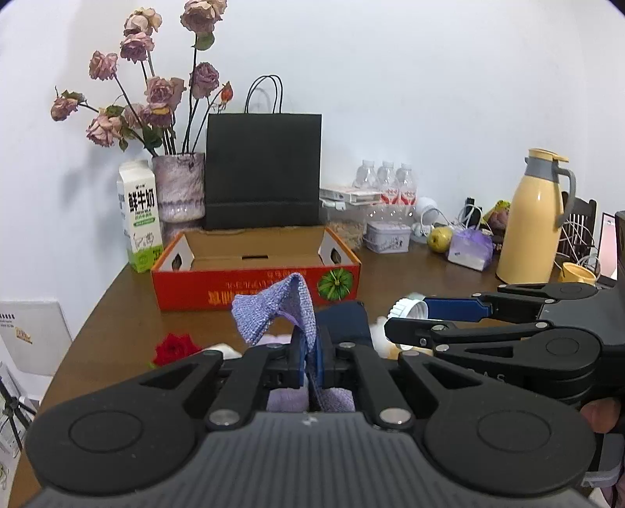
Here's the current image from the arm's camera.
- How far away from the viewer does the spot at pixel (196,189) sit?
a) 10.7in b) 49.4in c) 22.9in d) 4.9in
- c)
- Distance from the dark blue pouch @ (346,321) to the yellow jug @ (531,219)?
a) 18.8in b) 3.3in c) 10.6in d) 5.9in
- a)
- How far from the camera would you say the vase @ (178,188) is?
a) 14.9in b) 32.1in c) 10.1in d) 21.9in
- d)
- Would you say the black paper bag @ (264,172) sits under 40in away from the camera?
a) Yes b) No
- a)
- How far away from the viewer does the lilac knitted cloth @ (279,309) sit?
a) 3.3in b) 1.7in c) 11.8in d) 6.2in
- d)
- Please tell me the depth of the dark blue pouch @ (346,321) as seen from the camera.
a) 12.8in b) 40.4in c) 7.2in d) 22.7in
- a)
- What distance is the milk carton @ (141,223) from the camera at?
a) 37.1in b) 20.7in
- b)
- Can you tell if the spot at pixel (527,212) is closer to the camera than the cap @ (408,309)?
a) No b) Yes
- a)
